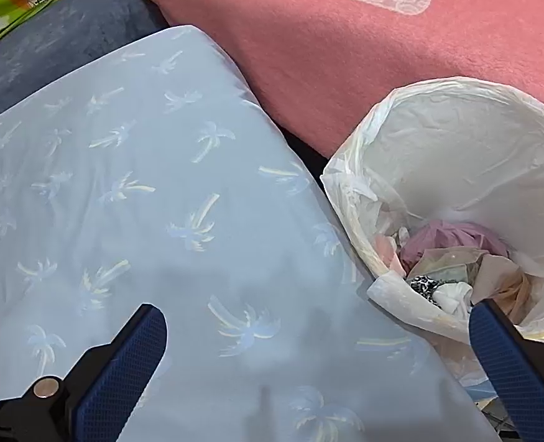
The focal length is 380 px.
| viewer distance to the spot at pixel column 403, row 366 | 213 mm. |
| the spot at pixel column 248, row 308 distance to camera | 254 mm. |
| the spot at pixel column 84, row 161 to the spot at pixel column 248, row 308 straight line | 253 mm. |
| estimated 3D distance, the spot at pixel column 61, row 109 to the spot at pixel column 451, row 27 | 497 mm. |
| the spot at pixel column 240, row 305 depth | 257 mm. |
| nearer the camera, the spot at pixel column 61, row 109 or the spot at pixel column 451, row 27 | The spot at pixel column 451, row 27. |
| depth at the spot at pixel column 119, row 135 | 386 mm. |
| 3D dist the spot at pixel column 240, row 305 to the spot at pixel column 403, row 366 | 115 mm. |
